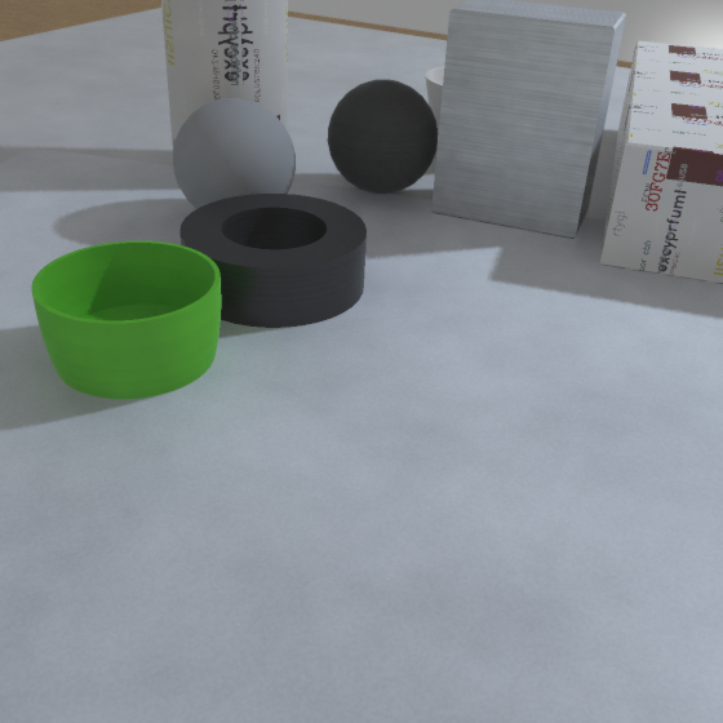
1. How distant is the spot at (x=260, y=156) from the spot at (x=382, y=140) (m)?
0.052
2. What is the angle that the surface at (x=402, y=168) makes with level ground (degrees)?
75
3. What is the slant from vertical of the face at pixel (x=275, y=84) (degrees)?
0
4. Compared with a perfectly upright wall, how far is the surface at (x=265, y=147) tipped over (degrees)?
28
